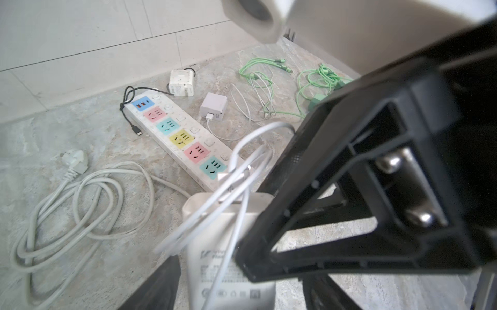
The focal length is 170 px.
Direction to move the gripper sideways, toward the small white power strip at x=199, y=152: left.
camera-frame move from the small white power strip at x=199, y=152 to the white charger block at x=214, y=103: 1.7 cm to the right, 10.5 cm up and 7.4 cm forward
